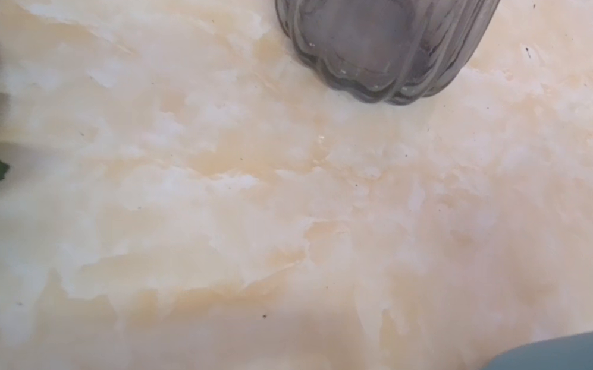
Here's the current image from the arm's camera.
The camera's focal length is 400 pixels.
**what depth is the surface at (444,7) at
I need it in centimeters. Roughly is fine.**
16 centimeters

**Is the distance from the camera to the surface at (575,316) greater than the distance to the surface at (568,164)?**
no

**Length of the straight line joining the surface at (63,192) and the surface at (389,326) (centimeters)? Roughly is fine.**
12 centimeters

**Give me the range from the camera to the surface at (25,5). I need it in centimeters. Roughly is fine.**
19 centimeters

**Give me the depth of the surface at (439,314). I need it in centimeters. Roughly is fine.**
15 centimeters

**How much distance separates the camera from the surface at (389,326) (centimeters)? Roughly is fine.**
15 centimeters

